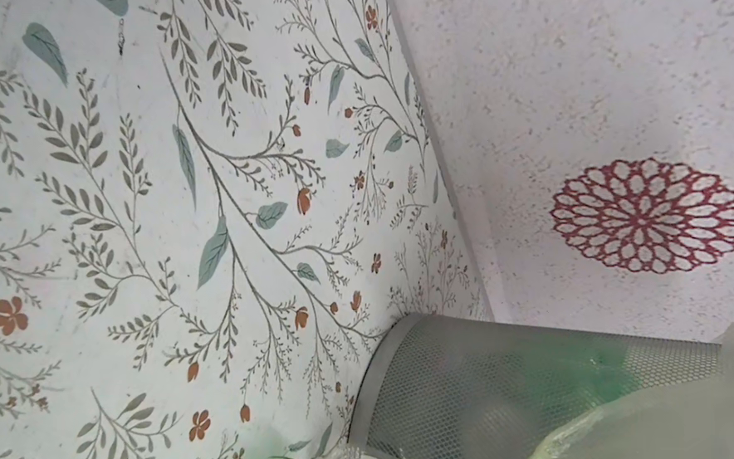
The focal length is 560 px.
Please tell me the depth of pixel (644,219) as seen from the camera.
24.2 in
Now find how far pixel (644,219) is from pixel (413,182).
10.3 in
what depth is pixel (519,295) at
31.6 in
